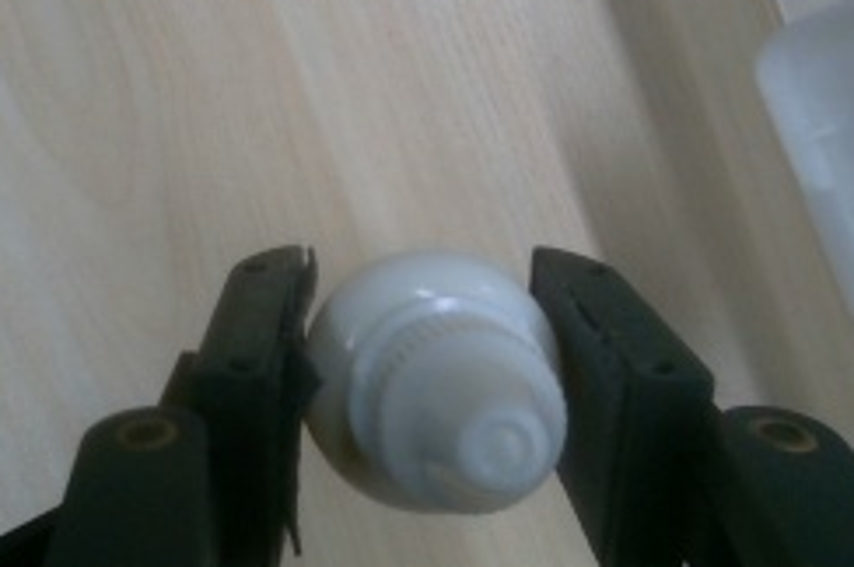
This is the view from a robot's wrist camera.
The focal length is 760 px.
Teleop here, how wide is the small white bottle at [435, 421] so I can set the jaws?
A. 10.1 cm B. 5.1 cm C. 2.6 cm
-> C.
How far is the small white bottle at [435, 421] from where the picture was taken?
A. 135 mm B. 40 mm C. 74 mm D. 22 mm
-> C.
